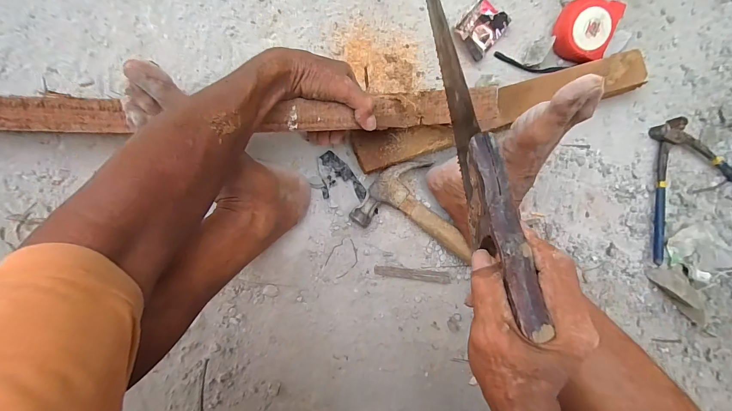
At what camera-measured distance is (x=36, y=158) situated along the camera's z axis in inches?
17.12

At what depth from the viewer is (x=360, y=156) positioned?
42.6cm

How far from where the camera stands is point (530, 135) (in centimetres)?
32.0

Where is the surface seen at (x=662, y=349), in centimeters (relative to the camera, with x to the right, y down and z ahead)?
(45.2, 22.0, 50.2)

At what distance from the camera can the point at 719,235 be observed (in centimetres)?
51.0

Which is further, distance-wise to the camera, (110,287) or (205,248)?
(205,248)

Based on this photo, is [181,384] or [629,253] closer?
[181,384]

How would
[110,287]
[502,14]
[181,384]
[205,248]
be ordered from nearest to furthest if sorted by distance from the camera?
[110,287], [205,248], [181,384], [502,14]

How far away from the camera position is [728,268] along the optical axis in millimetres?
495

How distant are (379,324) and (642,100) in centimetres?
53.3

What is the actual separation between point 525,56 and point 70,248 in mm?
559

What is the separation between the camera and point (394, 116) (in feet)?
1.209

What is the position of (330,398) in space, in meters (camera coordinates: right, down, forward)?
(-0.048, 0.264, 0.451)

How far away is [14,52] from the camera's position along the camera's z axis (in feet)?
1.466

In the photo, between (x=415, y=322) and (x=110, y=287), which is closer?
(x=110, y=287)

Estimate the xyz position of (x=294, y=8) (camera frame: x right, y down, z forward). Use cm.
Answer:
(-10.2, -28.2, 47.0)

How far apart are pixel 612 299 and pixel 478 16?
462 millimetres

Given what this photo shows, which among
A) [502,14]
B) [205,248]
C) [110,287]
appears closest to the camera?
[110,287]

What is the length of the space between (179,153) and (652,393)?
1.454 feet

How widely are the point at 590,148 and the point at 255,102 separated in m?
0.484

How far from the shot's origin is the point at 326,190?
45.6 centimetres

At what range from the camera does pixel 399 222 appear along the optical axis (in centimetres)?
46.4

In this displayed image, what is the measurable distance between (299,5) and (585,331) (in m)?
0.507
